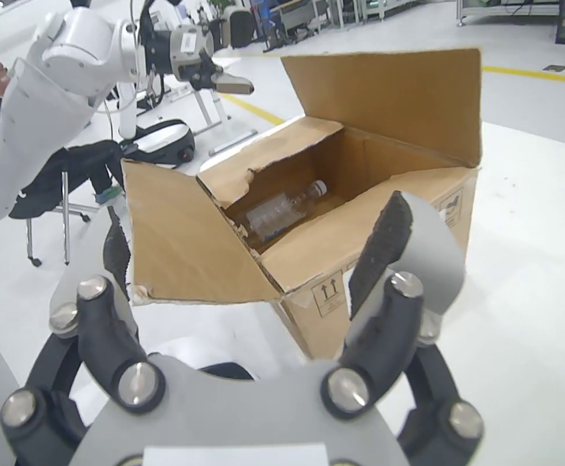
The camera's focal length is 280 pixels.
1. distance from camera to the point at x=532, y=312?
33.2 cm
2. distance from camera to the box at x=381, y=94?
31.2 cm
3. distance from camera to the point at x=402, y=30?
340.3 cm
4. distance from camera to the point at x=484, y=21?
281.0 cm
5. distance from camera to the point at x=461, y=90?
23.7 cm
